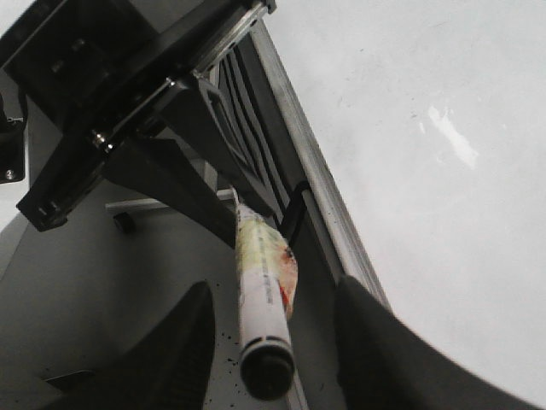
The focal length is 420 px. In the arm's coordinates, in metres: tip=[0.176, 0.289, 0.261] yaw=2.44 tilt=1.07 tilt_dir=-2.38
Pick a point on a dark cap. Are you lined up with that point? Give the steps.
Dark cap: pixel (266, 370)
Going straight down, the gripper lands at: (278, 309)
Gap right in the picture ~ -0.004 m
Gap up in the picture ~ -0.019 m
Picture right, in the arm's axes = (cos(yaw), sin(yaw)) = (cos(2.44), sin(2.44)) = (-0.764, 0.645)
Picture up, in the arm's axes = (-sin(yaw), cos(yaw)) = (-0.645, -0.764)
Move = gap right * picture right + gap up * picture up = -0.004 * (-0.764, 0.645) + (-0.019) * (-0.645, -0.764) = (0.015, 0.012) m
New position = tip + move = (0.176, 0.289) + (0.015, 0.012) = (0.191, 0.301) m
Length of the move = sqrt(0.015**2 + 0.012**2) = 0.019 m
Lined up (within 0.02 m)? 0.019 < 0.02, so yes
